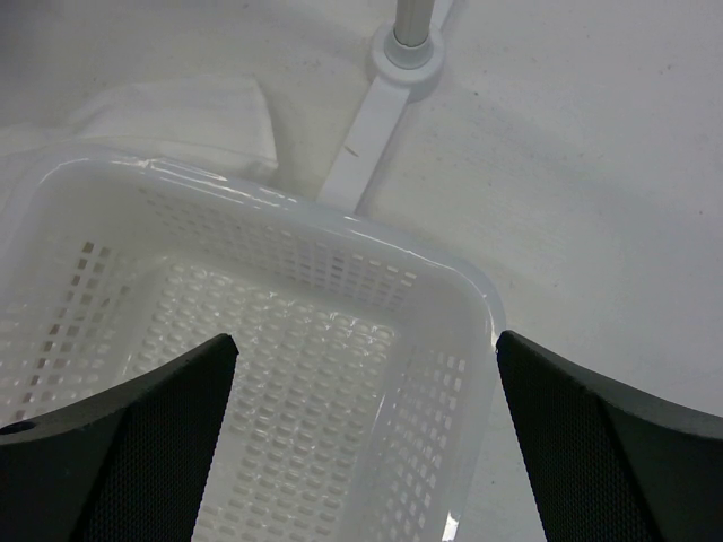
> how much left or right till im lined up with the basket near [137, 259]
160 millimetres to the left to line up with the basket near [137, 259].
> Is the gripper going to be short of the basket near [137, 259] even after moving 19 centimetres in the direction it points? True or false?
false
